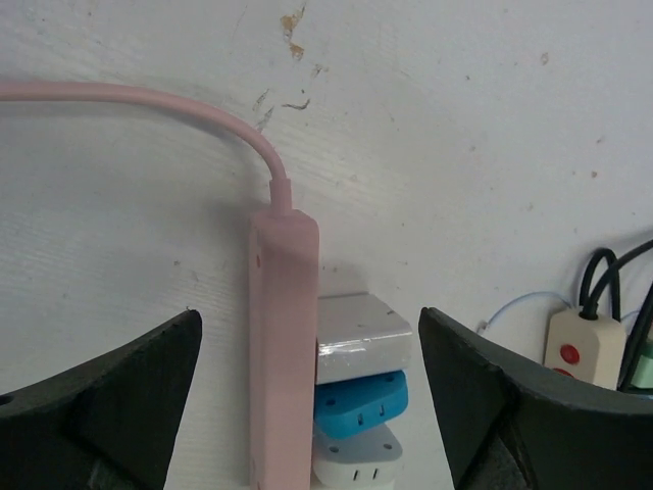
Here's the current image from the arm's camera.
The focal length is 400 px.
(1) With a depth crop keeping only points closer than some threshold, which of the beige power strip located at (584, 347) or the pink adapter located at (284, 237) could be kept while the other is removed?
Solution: The pink adapter
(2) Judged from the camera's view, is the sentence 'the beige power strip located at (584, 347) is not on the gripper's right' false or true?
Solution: False
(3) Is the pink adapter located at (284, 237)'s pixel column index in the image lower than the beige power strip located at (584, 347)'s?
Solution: Yes
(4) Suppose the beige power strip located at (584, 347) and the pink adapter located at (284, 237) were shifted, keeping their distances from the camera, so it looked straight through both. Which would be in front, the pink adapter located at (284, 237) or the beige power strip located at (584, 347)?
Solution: The pink adapter
